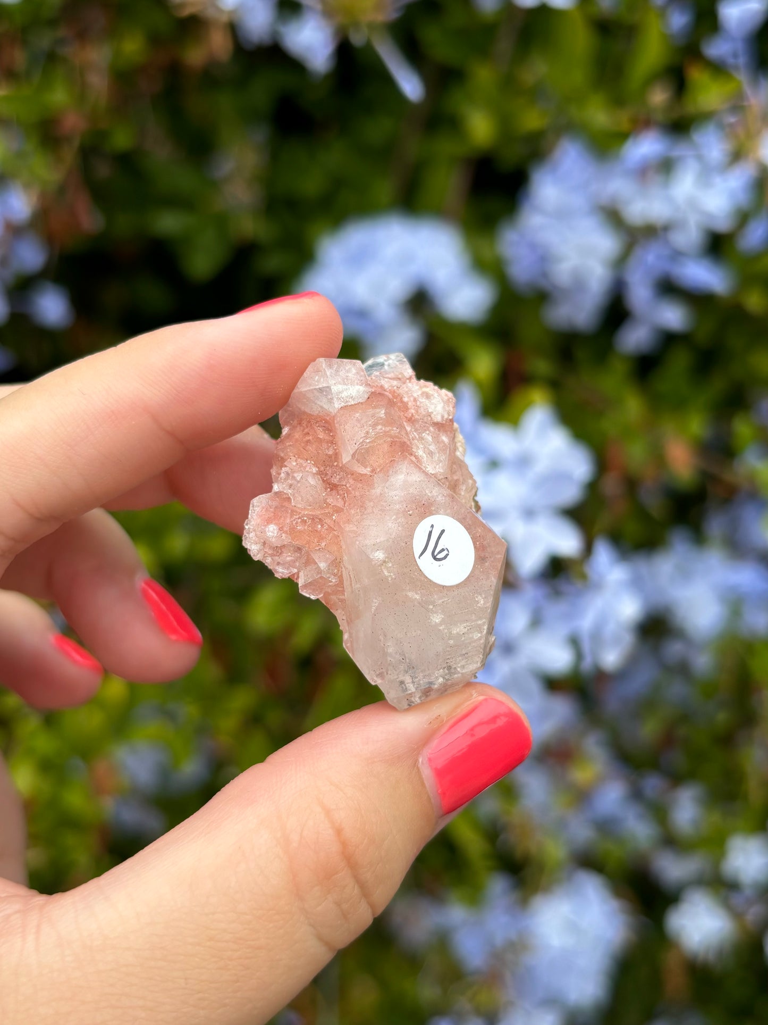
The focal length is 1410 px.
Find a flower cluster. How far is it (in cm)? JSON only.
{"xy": [628, 232], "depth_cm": 51.7}
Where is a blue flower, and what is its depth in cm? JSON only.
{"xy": [396, 278], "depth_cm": 48.1}
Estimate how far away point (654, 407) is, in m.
0.537
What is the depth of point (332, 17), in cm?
50.5
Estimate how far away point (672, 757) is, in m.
0.584
